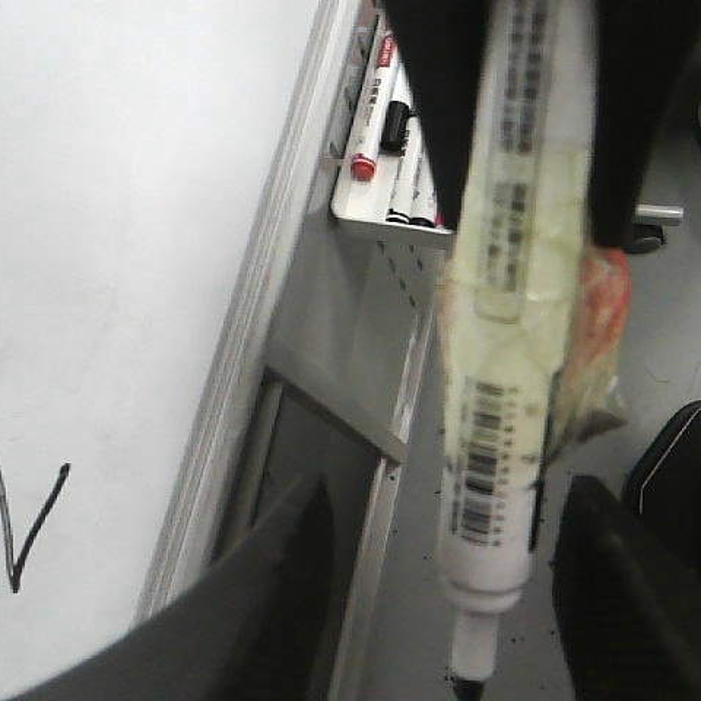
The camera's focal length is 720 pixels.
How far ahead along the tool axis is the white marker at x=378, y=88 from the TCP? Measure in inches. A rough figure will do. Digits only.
16

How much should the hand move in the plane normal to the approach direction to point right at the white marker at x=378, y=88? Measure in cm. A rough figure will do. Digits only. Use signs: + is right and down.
[-4, -5]

